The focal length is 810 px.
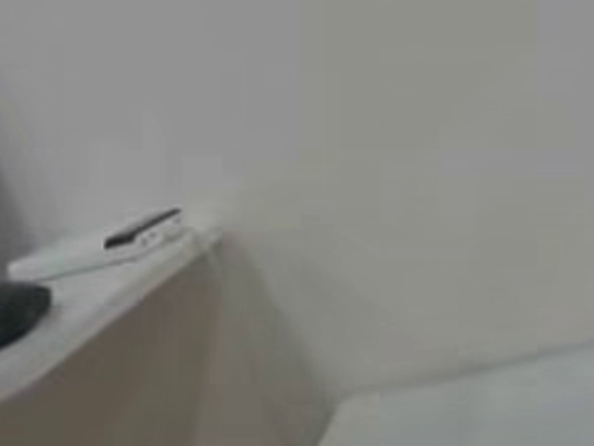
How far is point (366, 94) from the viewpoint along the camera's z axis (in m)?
0.731

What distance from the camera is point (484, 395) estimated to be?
688 millimetres

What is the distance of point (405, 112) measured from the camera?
2.371 feet

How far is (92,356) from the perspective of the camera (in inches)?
34.88

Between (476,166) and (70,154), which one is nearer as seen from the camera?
(476,166)

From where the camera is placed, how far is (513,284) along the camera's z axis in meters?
0.725

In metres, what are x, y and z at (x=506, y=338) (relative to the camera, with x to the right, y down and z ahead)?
(0.197, 0.108, 0.738)

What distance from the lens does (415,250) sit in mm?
748

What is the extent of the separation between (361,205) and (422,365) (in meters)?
0.166

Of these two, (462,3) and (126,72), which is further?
(126,72)

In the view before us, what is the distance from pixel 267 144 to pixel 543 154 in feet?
0.828

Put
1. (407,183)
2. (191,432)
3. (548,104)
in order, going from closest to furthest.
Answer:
(548,104), (407,183), (191,432)

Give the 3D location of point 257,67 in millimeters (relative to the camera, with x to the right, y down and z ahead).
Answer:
(-33, -139, 757)

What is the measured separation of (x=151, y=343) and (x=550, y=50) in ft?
1.612

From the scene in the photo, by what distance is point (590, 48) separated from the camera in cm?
66.1

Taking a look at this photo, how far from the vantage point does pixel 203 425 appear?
868 millimetres

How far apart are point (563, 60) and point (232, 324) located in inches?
15.89

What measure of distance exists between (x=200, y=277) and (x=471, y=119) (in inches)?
12.22

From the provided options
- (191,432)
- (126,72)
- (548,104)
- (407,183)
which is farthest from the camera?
(191,432)

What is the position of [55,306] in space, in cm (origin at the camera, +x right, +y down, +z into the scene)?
(-18.6, 6.6, 65.1)

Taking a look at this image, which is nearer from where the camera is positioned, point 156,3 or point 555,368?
point 555,368

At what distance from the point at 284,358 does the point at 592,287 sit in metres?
0.310

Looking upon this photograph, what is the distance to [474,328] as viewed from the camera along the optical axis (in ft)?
2.448
